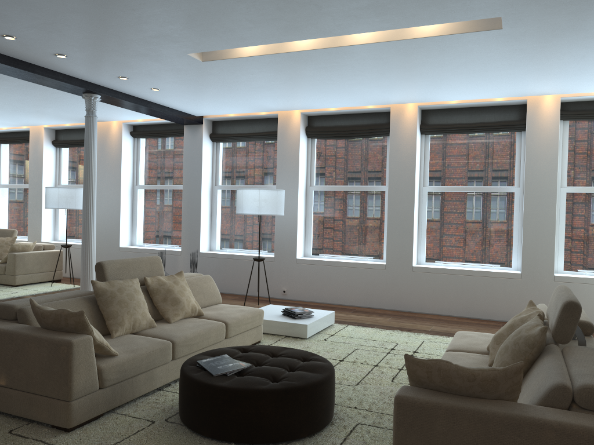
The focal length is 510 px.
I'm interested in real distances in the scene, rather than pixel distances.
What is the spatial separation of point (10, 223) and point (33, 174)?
155cm

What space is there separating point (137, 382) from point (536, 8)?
4.04 m

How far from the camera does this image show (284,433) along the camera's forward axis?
3042 mm

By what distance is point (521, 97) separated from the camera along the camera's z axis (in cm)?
688

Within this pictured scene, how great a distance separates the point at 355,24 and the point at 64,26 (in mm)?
2566

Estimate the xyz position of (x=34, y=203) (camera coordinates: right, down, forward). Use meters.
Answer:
(-5.38, -0.40, 10.54)

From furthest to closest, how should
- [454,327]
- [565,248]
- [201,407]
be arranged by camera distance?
[565,248]
[454,327]
[201,407]

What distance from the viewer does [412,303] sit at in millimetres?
7475

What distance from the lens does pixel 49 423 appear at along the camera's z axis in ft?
10.4

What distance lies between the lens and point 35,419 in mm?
3215

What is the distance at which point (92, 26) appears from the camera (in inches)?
179

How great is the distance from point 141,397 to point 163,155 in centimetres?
661

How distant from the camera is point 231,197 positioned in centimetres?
906

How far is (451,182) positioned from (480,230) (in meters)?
0.82

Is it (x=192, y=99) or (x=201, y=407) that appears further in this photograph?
(x=192, y=99)

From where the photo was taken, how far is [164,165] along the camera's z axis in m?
9.69

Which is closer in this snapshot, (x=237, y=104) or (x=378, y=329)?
(x=378, y=329)

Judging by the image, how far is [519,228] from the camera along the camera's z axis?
7203 mm

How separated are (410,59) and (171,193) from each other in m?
5.69

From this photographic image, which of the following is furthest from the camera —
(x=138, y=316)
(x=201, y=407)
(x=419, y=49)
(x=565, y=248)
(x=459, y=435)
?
(x=565, y=248)

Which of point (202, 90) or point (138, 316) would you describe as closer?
point (138, 316)

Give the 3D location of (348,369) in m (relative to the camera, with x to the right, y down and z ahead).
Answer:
(0.46, 1.31, 4.58)

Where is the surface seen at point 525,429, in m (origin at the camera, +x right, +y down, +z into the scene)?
(0.93, 0.84, 2.10)
